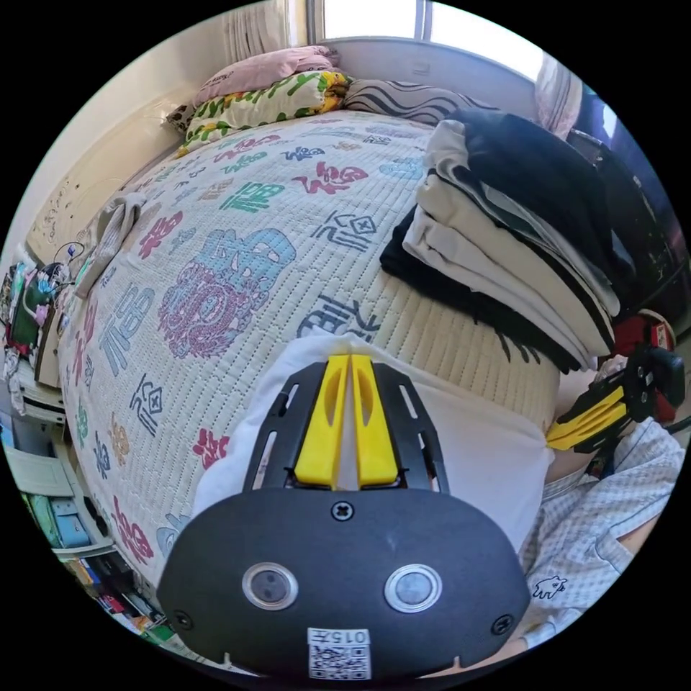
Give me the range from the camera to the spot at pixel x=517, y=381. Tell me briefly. Roughly 20.2 cm.
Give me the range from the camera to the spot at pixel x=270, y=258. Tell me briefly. Roughly 24.5 cm.
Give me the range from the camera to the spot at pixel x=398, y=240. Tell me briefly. Roughly 22.1 cm.
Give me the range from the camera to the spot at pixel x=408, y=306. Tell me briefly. Roughly 22.9 cm.
